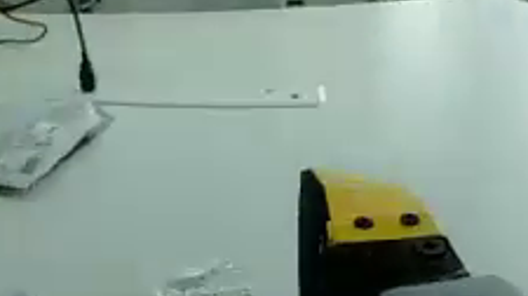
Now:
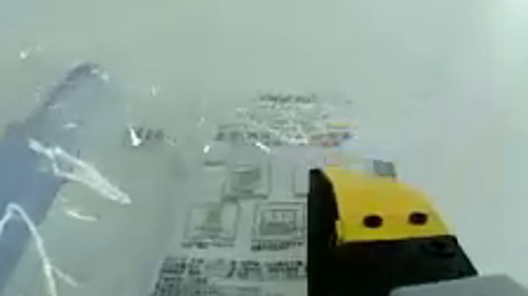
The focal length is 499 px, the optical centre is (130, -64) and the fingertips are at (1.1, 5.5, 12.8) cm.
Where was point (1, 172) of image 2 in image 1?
out of view
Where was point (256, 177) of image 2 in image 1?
out of view
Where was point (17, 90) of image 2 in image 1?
out of view
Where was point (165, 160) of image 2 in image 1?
out of view
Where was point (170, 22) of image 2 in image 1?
[76, 238]
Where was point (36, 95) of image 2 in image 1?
out of view
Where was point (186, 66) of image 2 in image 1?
[101, 274]
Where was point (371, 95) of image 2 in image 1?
[265, 250]
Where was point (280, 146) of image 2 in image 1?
out of view
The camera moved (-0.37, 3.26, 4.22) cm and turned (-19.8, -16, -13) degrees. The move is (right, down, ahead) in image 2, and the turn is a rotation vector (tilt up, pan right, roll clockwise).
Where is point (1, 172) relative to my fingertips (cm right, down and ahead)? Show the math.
Match in image 1: out of view, so can't triangulate
Depth by eye ≈ 14.8 cm
Right of the camera ≈ -4.3 cm
Down from the camera ≈ 7.8 cm
Offset = (right, down, depth) - fingertips = (-4.3, 7.8, 14.8) - (1.1, 5.5, 12.8) = (-5.4, 2.3, 2.0) cm
If I closed now, would that point be between the fingertips? no
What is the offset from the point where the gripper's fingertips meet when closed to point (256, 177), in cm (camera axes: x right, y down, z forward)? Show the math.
Match in image 1: out of view, so can't triangulate
Depth by eye ≈ 15.6 cm
Right of the camera ≈ 4.4 cm
Down from the camera ≈ 8.4 cm
Offset = (right, down, depth) - fingertips = (4.4, 8.4, 15.6) - (1.1, 5.5, 12.8) = (3.3, 2.9, 2.8) cm
If I closed now, would that point be between the fingertips? no
